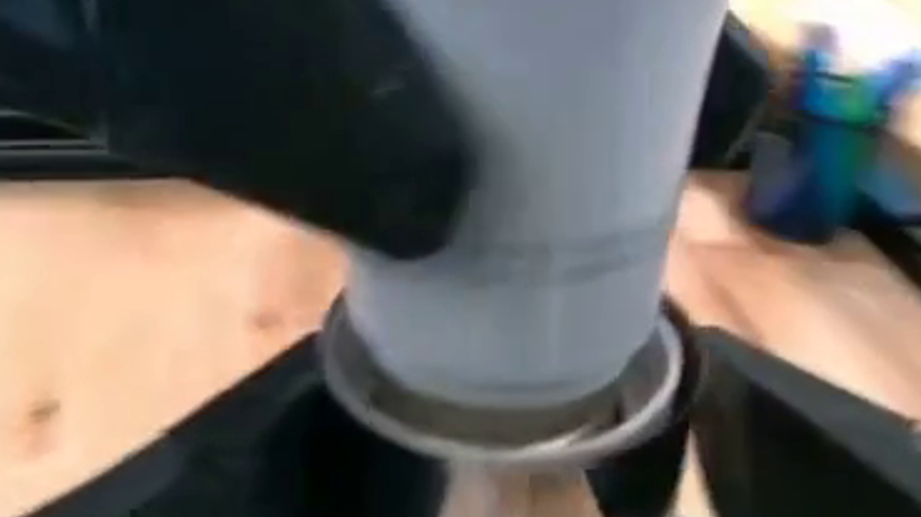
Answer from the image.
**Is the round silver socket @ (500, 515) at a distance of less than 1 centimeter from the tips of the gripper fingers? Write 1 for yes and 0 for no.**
0

